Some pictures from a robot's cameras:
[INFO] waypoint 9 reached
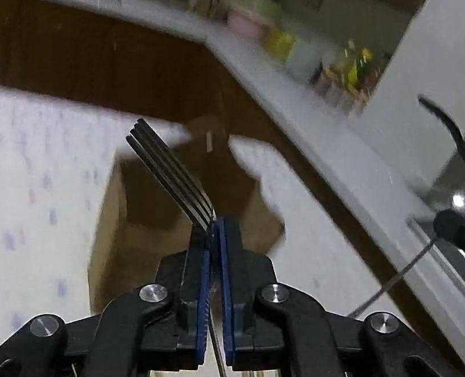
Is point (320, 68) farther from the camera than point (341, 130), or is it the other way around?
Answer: point (320, 68)
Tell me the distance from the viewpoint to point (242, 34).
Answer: 160 centimetres
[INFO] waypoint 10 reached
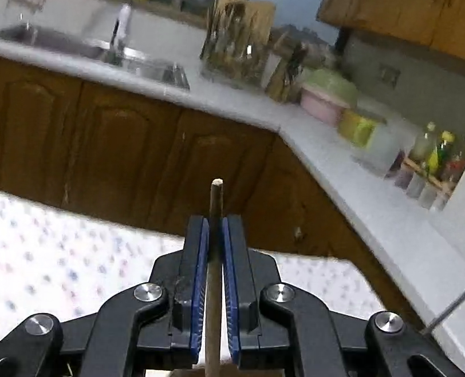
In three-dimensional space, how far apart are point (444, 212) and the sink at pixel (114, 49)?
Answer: 139 centimetres
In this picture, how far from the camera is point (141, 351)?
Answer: 7 centimetres
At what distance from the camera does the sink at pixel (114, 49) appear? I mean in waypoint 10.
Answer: 138 centimetres
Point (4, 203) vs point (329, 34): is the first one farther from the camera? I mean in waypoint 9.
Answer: no
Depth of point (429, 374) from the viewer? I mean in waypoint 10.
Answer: 6 centimetres
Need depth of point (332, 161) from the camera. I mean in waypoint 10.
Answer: 108 centimetres
